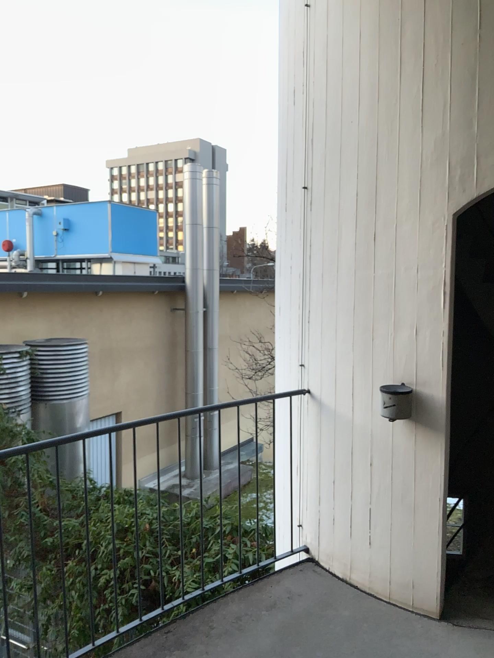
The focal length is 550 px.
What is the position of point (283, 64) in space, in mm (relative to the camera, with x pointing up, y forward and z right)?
(1620, 3459, 233)

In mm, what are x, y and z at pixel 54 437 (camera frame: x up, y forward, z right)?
(-476, 2273, -793)

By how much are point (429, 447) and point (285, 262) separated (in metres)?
1.48

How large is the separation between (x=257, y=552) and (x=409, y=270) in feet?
5.78

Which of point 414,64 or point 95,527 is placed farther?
point 414,64

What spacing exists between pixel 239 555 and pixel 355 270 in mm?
1686

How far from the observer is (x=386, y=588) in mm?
2865

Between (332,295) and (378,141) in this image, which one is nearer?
(378,141)

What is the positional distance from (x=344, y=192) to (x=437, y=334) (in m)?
0.91

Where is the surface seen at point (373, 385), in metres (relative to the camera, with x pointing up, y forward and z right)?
(-0.33, 2.88, 0.67)

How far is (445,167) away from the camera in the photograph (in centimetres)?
259

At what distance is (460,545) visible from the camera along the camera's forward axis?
11.6 feet

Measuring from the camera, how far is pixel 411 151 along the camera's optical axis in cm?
268

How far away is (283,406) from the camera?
3.53 m

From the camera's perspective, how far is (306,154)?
10.8 feet

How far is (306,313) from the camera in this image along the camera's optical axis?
333 cm

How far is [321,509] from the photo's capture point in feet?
10.5

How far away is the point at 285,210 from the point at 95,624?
2528 millimetres

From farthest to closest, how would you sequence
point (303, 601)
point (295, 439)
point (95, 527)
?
point (295, 439) > point (303, 601) > point (95, 527)

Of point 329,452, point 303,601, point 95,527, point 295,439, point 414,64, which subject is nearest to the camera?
point 95,527

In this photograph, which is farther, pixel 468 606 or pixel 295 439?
pixel 295 439

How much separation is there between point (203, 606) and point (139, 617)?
1.15 ft

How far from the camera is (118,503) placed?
8.36 feet
